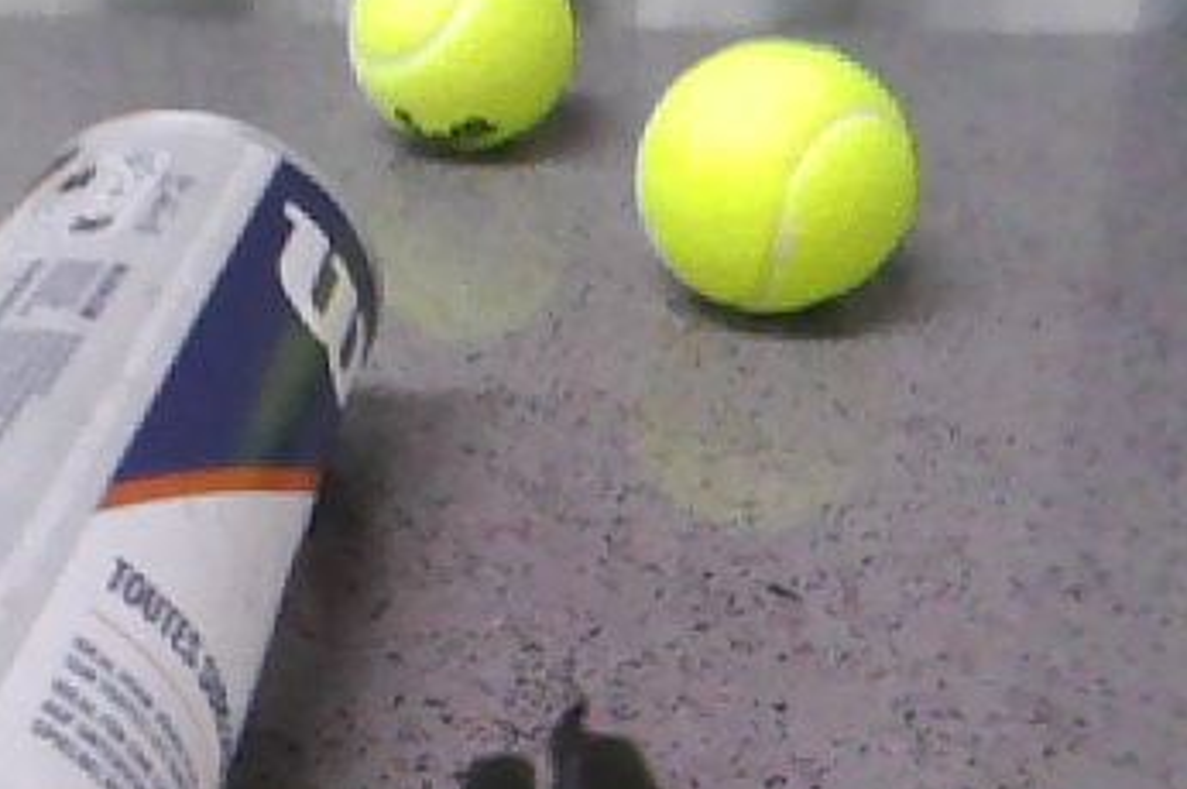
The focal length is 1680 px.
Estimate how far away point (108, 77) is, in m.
0.573
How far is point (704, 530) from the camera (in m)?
0.337
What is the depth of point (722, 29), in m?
0.637
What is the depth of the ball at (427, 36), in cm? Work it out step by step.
Physical size ≈ 6.7 cm
Edges: (348, 36), (574, 36)
Size in the image = 574 - 348 = 226 px
Depth = focal length × physical size / size in the image = 1680 × 6.7 / 226 = 49.8 cm
